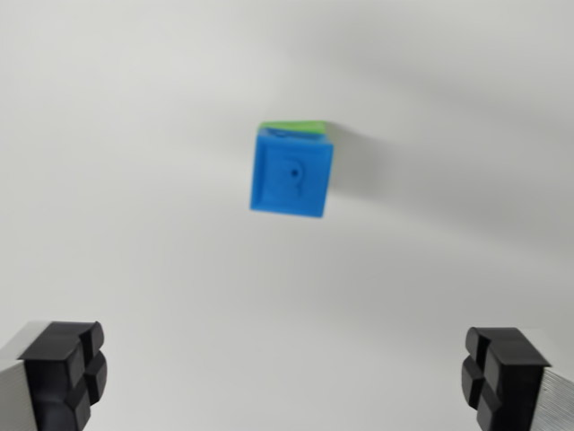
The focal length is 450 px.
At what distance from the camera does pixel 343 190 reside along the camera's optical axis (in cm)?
42.6

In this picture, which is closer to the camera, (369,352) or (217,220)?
(217,220)

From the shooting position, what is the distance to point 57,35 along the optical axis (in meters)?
0.388

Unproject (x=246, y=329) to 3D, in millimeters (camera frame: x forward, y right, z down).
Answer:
(470, -50, 117)

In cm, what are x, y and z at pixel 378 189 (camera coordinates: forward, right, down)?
(42.6, 7.9, -2.5)

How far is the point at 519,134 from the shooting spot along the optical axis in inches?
16.17

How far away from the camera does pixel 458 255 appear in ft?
1.458

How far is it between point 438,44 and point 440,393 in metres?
0.353

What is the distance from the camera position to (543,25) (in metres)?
0.384

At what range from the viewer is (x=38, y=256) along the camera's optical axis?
1.465 ft

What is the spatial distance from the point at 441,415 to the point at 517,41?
383 millimetres

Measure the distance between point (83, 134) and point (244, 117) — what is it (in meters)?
0.146

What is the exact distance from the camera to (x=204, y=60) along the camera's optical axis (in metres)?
0.393

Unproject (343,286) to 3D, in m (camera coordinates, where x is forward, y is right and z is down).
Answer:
(0.455, 0.049, 0.070)

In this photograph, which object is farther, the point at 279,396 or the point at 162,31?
the point at 279,396

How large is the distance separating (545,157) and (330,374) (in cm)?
30.0

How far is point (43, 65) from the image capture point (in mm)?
395

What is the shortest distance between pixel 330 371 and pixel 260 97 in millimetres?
290

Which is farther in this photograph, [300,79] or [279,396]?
[279,396]

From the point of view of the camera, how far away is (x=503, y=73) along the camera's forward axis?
39.5 cm

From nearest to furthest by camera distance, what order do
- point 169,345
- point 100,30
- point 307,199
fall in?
1. point 307,199
2. point 100,30
3. point 169,345

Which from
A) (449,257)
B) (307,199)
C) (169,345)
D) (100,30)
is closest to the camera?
(307,199)

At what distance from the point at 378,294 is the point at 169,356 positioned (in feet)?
0.748
